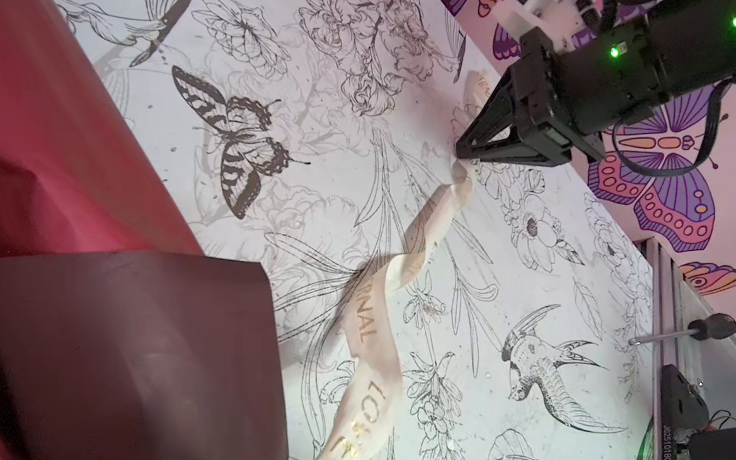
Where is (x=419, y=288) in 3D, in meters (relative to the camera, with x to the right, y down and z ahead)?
(0.035, 0.038, 0.285)

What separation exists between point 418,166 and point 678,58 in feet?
0.579

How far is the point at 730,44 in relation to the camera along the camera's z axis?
9.20 inches

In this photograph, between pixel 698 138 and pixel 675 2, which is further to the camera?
pixel 698 138

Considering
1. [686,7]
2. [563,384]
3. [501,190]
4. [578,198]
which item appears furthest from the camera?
[578,198]

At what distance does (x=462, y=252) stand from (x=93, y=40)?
10.19 inches

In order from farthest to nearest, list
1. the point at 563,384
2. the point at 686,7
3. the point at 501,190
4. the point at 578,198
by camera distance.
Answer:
the point at 578,198, the point at 501,190, the point at 563,384, the point at 686,7

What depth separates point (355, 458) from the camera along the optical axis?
14.3cm

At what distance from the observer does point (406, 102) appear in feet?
1.227

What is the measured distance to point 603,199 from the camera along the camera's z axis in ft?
1.950

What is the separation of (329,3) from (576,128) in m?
0.223

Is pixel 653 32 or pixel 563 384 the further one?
pixel 563 384

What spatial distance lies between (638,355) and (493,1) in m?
0.421

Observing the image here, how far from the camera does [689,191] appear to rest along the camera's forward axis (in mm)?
539

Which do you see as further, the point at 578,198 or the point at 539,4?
the point at 578,198

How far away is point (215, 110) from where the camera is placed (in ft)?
0.833

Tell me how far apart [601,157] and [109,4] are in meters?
0.340

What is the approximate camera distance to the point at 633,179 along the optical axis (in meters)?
0.564

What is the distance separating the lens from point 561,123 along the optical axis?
0.937ft

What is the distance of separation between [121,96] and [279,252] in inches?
4.20

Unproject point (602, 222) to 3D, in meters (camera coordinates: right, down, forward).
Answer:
(0.287, -0.007, 0.512)

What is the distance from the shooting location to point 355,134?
31.6cm

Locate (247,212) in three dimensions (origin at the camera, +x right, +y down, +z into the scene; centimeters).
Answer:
(-6.6, -0.8, 23.5)
